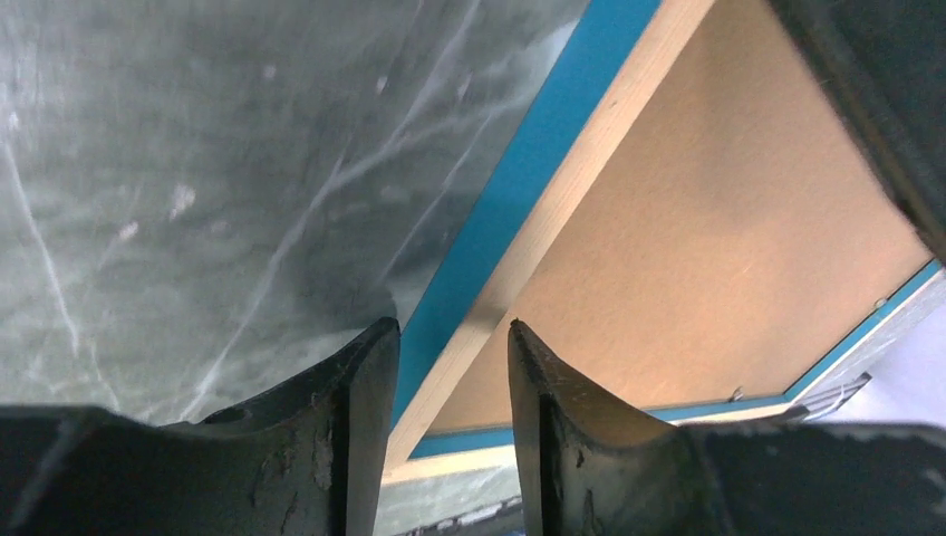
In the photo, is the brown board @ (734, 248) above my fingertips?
yes
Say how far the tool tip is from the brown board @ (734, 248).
14.2 cm
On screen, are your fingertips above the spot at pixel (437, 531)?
yes
